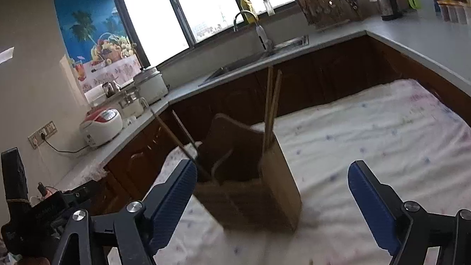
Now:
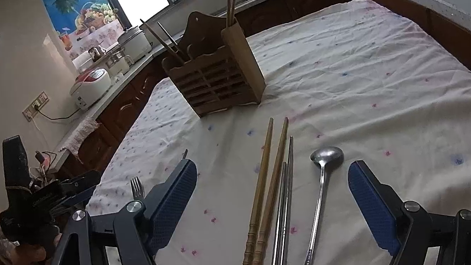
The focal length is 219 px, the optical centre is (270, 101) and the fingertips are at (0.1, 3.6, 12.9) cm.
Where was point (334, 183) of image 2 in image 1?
out of view
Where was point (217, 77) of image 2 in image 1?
[248, 204]
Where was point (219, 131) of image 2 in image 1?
[248, 259]
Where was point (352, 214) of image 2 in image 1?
out of view
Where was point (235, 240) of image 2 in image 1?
out of view
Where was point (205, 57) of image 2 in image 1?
[235, 186]
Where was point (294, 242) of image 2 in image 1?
out of view
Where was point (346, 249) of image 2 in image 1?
out of view
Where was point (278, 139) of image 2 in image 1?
out of view
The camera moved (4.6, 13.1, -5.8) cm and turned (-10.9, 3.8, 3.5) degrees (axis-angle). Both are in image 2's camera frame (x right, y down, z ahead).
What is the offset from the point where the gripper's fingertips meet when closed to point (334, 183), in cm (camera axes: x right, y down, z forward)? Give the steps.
In image 1: out of view, so can't triangulate
Depth by eye ~ 19.5 cm
Right of the camera ~ 6.3 cm
Down from the camera ~ 7.9 cm
Offset = (right, down, depth) - fingertips = (6.3, 7.9, 19.5) - (0.1, 3.6, 12.9) = (6.2, 4.3, 6.6) cm
Between the fingers? no
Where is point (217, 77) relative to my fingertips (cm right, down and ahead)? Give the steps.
In image 1: (248, 204)
Lens distortion: too large to triangulate
Depth by eye ~ 35.4 cm
Right of the camera ~ -8.8 cm
Down from the camera ~ -4.1 cm
Offset = (right, down, depth) - fingertips = (-8.8, -4.1, 35.4) - (0.1, 3.6, 12.9) = (-8.9, -7.7, 22.5) cm
Between the fingers? no
